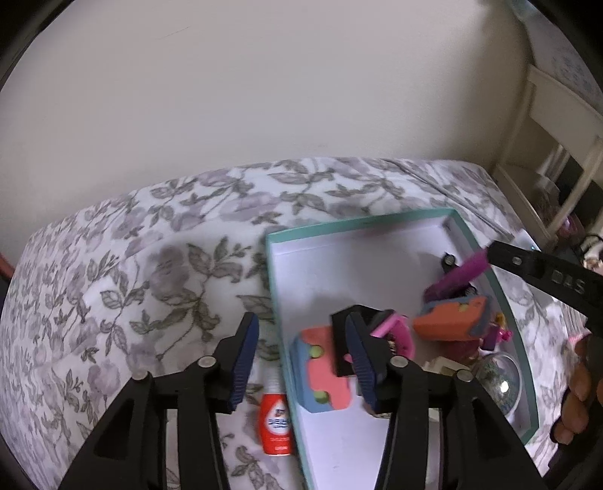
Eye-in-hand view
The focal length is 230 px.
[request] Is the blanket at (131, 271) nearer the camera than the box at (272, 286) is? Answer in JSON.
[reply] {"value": false}
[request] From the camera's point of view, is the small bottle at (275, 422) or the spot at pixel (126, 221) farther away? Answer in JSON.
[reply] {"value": "spot at pixel (126, 221)"}
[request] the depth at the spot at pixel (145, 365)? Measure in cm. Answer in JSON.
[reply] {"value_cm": 17.8}
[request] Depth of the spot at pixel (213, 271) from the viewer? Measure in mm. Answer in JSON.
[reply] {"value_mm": 233}
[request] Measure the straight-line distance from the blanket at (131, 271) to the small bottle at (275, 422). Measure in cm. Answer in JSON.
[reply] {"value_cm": 24.4}
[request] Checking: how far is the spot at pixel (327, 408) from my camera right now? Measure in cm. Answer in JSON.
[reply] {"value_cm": 14.4}
